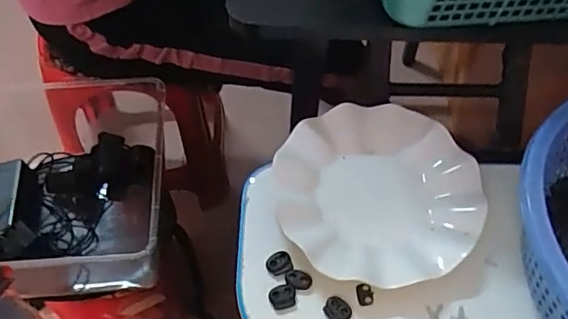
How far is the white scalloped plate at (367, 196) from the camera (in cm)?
47.0
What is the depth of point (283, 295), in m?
0.418
